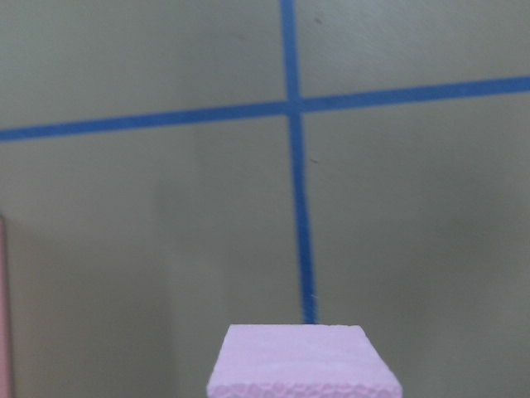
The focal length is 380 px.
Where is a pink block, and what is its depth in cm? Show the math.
Location: (266, 361)
Edge pixels: (217, 361), (383, 361)
Span in the image = 383 - 217 = 166 px
Real span ≈ 5.0 cm
Distance from the camera = focal length · real span / span in the image = 380 · 5.0 / 166 = 11.4 cm
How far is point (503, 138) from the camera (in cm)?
26.7
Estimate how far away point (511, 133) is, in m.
0.265
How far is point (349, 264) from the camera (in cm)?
28.7
